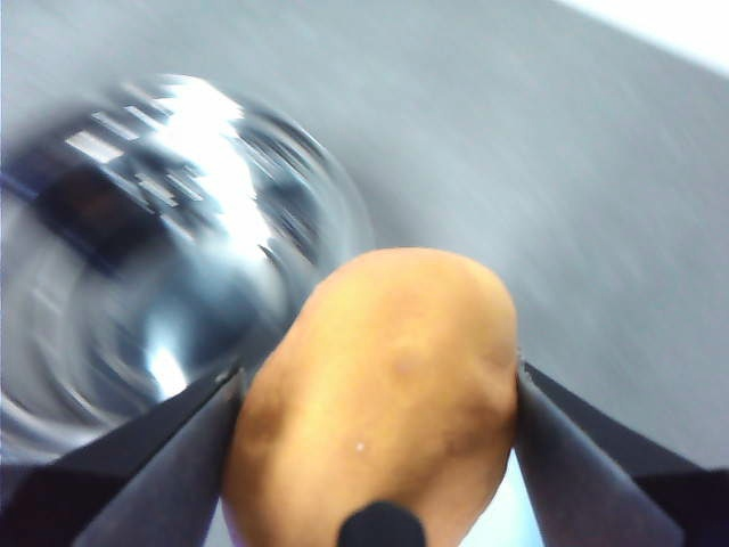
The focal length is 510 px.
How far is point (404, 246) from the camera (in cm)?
44.6
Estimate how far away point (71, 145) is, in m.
0.333
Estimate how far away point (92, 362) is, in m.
0.337
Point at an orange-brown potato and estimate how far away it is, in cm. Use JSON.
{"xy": [383, 399], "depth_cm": 9.0}
